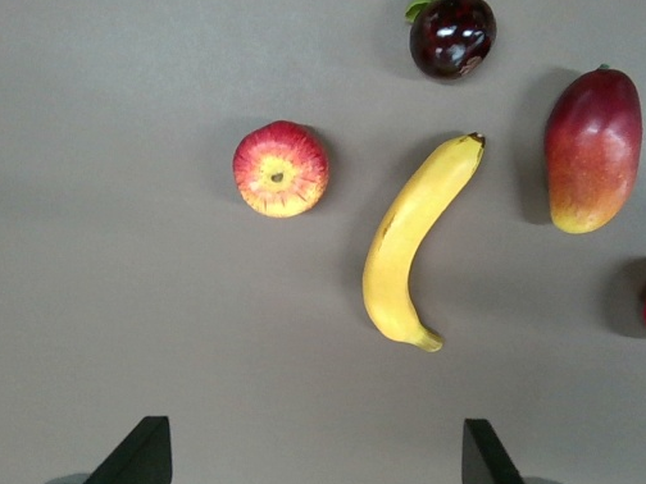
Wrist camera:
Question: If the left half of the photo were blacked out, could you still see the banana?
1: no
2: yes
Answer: 2

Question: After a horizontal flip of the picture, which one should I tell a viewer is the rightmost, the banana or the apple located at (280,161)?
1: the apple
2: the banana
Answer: 1

